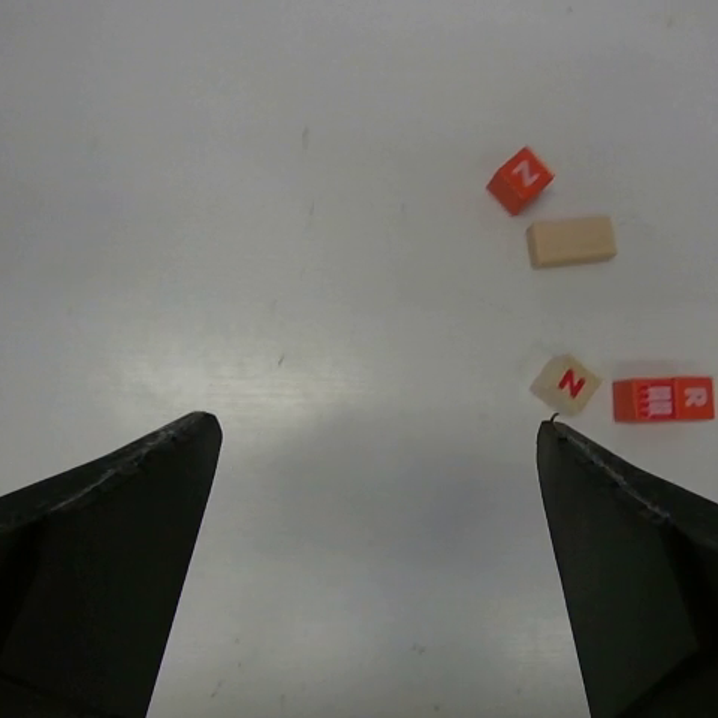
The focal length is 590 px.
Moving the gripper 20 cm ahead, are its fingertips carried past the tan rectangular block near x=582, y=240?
no
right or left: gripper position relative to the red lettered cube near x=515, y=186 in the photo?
left
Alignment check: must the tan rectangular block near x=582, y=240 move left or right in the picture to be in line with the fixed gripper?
left
